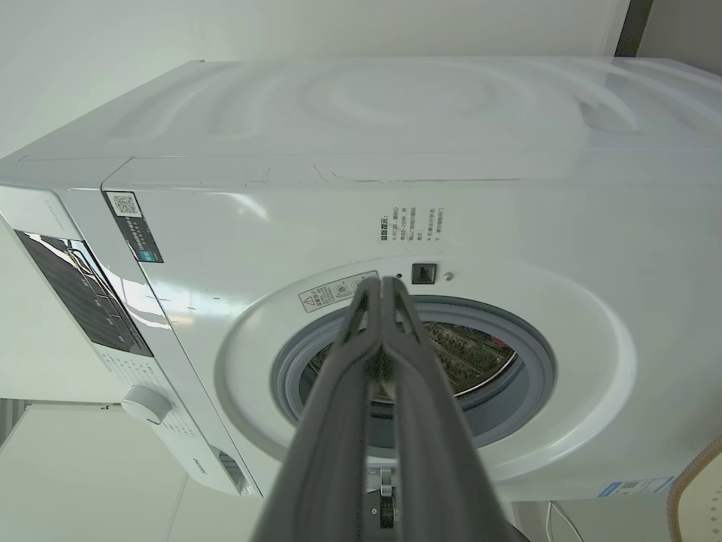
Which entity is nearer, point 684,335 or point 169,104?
point 684,335

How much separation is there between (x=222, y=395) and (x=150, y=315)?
14.4cm

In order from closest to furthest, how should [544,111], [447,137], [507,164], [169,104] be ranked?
[507,164] < [447,137] < [544,111] < [169,104]

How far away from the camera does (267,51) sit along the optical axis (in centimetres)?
72.9

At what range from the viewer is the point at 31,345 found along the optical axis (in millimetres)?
1251

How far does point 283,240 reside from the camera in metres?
0.291

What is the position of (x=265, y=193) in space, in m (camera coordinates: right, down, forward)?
(-0.068, -0.055, 0.266)

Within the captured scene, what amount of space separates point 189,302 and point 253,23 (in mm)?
616

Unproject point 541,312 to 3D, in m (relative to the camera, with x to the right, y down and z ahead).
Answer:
(0.179, 0.041, 0.361)

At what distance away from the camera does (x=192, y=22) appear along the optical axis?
687 millimetres

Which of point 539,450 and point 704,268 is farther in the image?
point 539,450

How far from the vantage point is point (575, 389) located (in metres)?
0.446

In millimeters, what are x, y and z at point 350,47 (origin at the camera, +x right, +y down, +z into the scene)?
(-22, -443, 724)

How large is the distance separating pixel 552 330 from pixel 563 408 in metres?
0.167

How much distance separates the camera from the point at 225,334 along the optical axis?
367 mm

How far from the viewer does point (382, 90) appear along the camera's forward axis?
0.457 metres

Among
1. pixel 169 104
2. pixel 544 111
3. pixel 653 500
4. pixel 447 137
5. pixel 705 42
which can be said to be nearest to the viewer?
pixel 447 137

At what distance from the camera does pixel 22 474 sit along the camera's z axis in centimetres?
124.3

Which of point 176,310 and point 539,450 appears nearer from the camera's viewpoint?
point 176,310

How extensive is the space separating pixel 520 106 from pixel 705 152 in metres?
0.178

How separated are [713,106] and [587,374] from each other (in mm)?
345

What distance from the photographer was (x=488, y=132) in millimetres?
326

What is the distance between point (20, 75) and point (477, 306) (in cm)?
99.8
